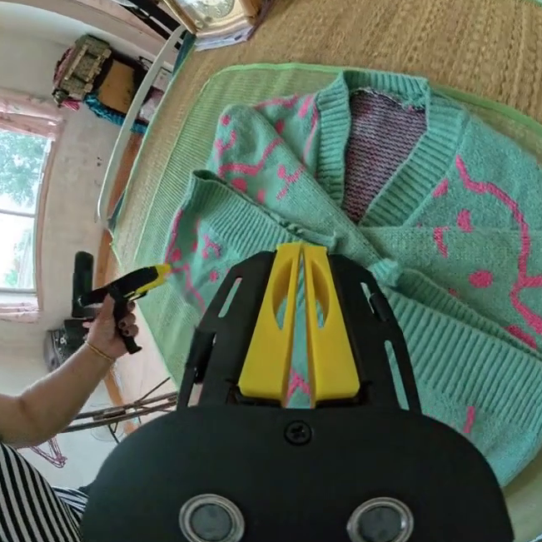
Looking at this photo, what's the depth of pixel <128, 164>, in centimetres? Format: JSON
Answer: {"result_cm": 222.7}
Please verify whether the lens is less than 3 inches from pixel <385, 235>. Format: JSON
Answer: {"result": false}
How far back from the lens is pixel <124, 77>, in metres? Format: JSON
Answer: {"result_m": 1.293}
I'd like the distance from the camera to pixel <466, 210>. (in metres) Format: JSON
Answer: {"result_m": 0.157}
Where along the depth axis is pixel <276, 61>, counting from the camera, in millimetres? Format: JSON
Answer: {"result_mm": 311}
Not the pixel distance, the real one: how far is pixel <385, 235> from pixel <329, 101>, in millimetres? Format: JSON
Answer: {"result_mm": 179}
